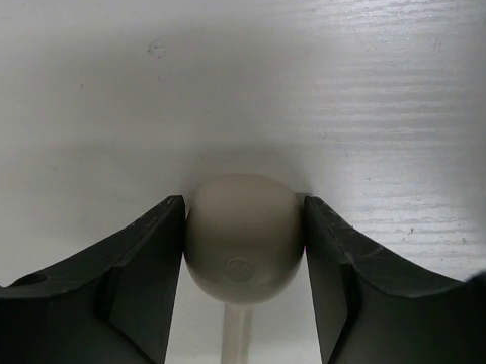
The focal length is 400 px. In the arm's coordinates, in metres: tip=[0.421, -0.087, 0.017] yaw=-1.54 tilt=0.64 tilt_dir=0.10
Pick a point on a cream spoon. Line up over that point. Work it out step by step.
Cream spoon: at (240, 244)
Going straight down, the gripper lands at: (242, 205)
Offset right in the image ≈ 0.001 m
Offset up in the image ≈ -0.005 m
Image right, in the arm's axes = (cos(yaw), sin(yaw)) = (cos(-1.54), sin(-1.54)) = (0.031, -1.000)
Image up, in the arm's axes = (-sin(yaw), cos(yaw)) = (1.000, 0.031)
Move = offset right × image right + offset up × image up = 0.001 × (0.031, -1.000) + (-0.005) × (1.000, 0.031) = (-0.005, -0.001) m
Target = tip + move = (0.421, -0.087) + (-0.005, -0.001) = (0.416, -0.088) m
Length of the move = √((-0.005)² + (-0.001)²) = 0.005 m
Lined up before the move (within 0.02 m)? 0.005 < 0.02, so yes
